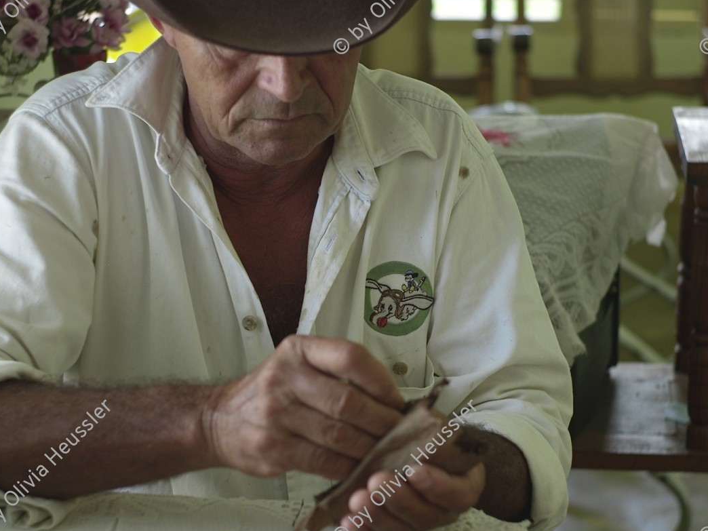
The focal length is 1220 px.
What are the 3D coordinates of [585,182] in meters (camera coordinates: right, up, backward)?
(0.45, 0.16, -2.37)

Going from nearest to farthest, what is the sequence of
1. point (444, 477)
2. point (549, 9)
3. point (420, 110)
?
point (444, 477), point (420, 110), point (549, 9)

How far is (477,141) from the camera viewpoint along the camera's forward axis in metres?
1.46

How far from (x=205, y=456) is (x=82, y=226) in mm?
386

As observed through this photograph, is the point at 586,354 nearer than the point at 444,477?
No

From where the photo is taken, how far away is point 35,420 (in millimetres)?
1069

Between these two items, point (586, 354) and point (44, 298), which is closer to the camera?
point (44, 298)

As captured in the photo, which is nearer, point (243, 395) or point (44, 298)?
point (243, 395)

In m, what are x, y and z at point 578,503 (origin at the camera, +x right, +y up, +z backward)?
(0.54, -0.57, -2.93)

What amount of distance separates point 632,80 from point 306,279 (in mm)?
3081

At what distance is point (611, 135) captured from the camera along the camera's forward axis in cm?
252

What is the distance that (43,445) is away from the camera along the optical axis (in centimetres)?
105

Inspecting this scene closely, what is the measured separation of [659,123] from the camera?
5082 millimetres

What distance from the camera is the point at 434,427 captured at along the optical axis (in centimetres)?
96

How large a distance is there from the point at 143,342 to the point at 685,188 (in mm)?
1473

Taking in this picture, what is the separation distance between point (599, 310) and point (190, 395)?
4.48 ft

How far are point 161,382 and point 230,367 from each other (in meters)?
0.30

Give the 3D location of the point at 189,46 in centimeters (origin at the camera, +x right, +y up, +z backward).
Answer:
(-17, 23, -128)

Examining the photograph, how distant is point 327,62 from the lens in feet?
4.06

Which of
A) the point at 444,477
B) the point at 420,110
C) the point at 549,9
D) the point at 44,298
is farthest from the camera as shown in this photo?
the point at 549,9

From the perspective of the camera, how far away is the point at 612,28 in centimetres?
424

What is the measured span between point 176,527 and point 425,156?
0.60 meters

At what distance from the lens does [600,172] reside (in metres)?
2.42
